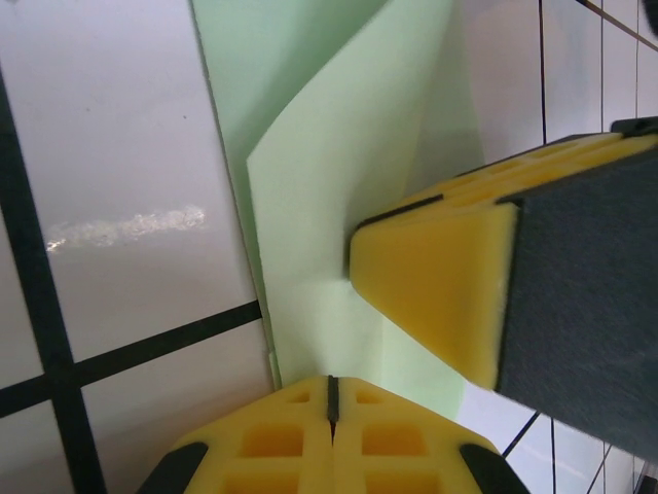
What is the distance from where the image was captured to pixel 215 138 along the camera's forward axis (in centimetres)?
7.6

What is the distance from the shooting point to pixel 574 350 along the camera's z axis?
0.228ft

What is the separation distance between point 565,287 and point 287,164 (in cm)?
5.7

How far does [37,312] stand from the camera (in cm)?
5.8

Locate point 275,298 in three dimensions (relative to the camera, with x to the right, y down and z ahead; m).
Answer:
(-0.011, 0.010, 0.086)

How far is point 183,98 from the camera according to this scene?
0.234 feet

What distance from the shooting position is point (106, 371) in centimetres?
6.5

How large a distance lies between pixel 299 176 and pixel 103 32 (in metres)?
0.043

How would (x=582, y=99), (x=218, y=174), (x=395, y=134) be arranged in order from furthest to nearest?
(x=582, y=99)
(x=395, y=134)
(x=218, y=174)

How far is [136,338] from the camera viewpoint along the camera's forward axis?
2.67 inches

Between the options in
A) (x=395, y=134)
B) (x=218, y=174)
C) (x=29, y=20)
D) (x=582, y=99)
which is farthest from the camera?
(x=582, y=99)

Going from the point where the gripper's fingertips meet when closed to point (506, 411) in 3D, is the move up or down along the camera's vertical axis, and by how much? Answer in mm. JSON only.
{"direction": "down", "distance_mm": 35}

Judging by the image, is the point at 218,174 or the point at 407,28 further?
the point at 407,28

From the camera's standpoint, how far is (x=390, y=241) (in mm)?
86

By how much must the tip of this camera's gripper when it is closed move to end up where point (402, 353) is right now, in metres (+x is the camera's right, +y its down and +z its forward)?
(0.020, -0.004, 0.024)

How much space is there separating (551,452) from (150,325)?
23.0 centimetres

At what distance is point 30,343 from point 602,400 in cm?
9.3

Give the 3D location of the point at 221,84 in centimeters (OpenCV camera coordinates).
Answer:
(-2.0, -3.1, 7.6)

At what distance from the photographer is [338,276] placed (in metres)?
0.098

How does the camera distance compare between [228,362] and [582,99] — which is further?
[582,99]

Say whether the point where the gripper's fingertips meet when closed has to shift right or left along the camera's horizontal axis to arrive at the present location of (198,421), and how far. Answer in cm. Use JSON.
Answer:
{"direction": "left", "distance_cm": 2.6}

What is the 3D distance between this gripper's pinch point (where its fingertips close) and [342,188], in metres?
0.049

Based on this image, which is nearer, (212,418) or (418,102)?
(212,418)

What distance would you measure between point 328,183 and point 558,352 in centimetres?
5.8

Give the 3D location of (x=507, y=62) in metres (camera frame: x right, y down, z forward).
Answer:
(0.071, -0.073, 0.158)

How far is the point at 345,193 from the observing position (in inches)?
3.89

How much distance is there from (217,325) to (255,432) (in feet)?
0.068
